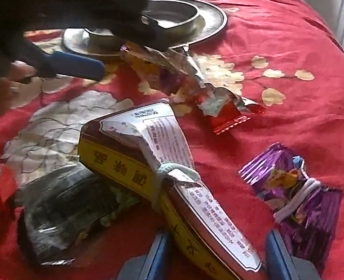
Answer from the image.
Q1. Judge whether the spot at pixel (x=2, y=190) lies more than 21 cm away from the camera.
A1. No

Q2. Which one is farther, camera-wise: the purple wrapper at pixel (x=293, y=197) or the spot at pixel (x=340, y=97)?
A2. spot at pixel (x=340, y=97)

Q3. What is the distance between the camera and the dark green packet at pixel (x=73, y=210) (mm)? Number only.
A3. 131

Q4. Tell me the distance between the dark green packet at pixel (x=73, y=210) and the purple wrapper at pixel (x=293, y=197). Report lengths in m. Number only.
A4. 0.107

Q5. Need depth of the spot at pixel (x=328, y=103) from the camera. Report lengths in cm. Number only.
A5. 18.5

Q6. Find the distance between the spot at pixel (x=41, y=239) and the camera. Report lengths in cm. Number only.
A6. 11.8

